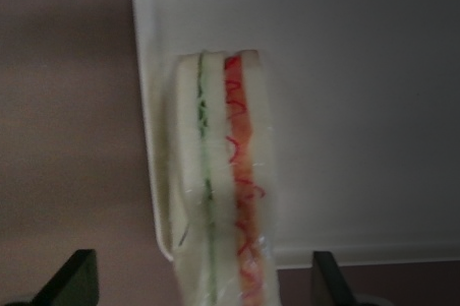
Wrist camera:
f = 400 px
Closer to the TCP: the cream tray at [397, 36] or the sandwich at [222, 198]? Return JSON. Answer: {"estimate": "sandwich"}
